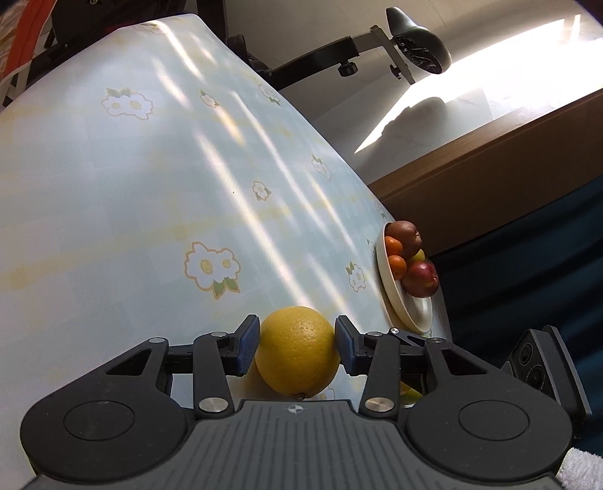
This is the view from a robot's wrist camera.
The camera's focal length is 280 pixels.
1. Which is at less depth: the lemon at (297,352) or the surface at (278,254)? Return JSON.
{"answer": "lemon at (297,352)"}
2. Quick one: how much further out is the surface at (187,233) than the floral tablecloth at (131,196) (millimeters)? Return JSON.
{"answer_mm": 25}
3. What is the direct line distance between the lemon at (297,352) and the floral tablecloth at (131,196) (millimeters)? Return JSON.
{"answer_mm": 127}
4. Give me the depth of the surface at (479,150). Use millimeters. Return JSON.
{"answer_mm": 477}
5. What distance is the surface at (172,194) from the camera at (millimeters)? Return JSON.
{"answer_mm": 167}
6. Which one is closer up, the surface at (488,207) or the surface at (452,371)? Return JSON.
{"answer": "surface at (452,371)"}
